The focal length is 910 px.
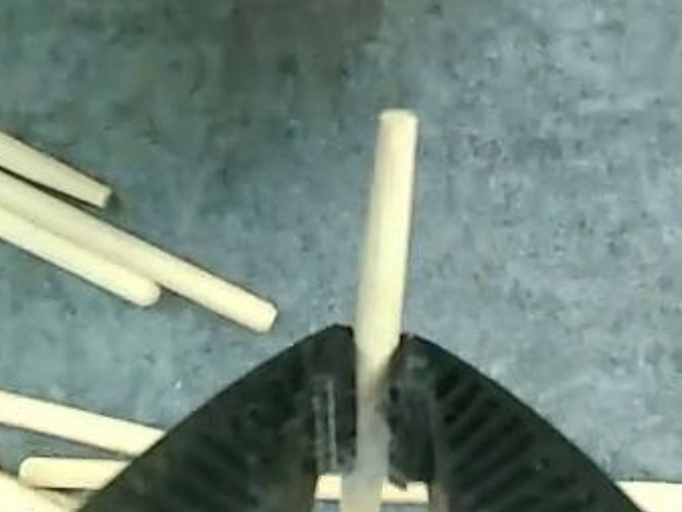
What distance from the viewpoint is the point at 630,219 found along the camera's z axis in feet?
0.511

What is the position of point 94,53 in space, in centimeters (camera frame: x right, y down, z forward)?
(-4.3, -3.6, 16.4)

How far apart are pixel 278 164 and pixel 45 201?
0.043 m

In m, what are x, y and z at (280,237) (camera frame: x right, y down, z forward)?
(-0.011, -0.003, 0.168)

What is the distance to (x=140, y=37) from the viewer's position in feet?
0.532

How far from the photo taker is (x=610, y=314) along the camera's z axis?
161mm

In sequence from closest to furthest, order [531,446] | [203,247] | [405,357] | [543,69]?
1. [531,446]
2. [405,357]
3. [543,69]
4. [203,247]

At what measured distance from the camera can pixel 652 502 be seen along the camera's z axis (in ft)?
0.550

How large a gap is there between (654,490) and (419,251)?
2.44 inches

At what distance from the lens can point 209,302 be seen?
0.552 feet

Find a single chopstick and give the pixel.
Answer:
(391, 225)

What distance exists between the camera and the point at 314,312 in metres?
0.171

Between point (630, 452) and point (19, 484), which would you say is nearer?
point (630, 452)

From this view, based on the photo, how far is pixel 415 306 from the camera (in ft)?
0.547

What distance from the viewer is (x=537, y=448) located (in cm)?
10.4

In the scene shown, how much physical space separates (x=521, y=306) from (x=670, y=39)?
53 millimetres

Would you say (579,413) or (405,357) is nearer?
(405,357)

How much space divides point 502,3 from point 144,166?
0.070 metres
